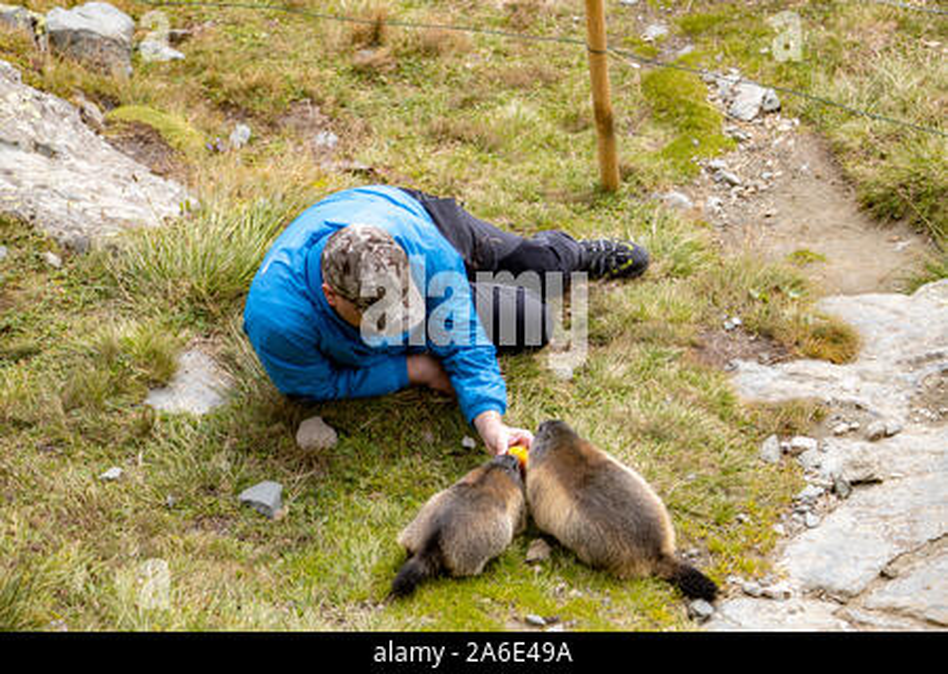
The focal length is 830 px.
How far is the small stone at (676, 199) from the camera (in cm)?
719.5
